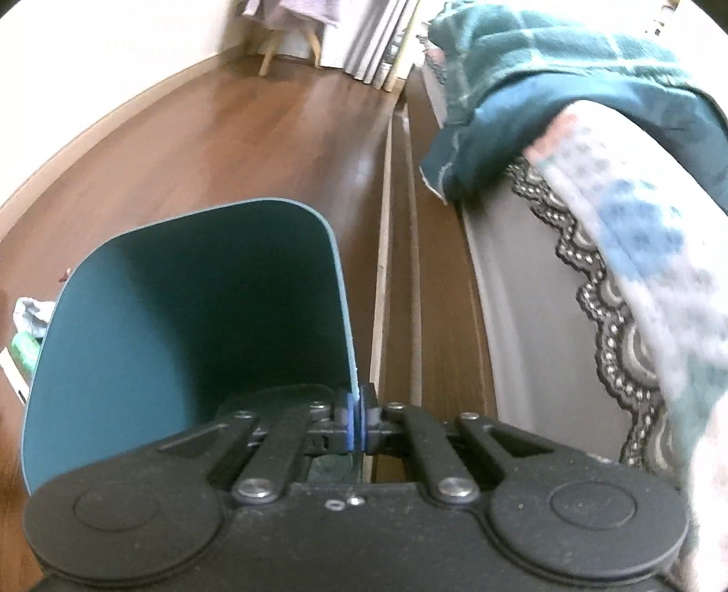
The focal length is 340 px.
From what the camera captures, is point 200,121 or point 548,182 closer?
point 548,182

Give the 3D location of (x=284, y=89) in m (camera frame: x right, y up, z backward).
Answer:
(-0.292, 0.827, -1.082)

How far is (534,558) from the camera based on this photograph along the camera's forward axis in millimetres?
35

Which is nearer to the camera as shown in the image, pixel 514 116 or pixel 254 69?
pixel 514 116

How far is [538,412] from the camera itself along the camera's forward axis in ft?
0.636

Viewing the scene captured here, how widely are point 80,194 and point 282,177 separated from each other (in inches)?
19.30

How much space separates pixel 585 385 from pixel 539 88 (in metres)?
0.251

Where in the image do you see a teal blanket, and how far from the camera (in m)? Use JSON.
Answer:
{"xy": [569, 91], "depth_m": 0.206}

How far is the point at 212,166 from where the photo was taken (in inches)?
27.58

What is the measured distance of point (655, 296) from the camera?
4.52 inches

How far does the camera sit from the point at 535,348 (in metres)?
0.214

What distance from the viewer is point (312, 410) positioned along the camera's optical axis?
0.330ft

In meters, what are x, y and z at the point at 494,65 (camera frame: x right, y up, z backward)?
(0.143, 0.262, -0.280)

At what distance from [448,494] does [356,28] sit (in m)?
1.725

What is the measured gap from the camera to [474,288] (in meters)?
0.297

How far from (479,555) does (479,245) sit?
0.320 meters

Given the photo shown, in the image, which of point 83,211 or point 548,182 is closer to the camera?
point 548,182

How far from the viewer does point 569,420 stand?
0.161 meters
